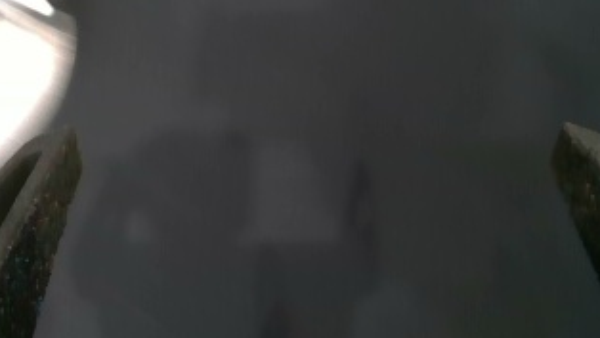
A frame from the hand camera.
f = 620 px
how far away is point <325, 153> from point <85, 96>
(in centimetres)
I get 10.6 centimetres.
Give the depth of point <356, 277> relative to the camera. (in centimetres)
Approximately 27.9 centimetres.
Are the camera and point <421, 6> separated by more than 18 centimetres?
Yes
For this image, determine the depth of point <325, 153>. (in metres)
Close to 0.274 metres.
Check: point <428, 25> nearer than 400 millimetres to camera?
Yes
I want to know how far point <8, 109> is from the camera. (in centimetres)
Roughly 24.4 centimetres.
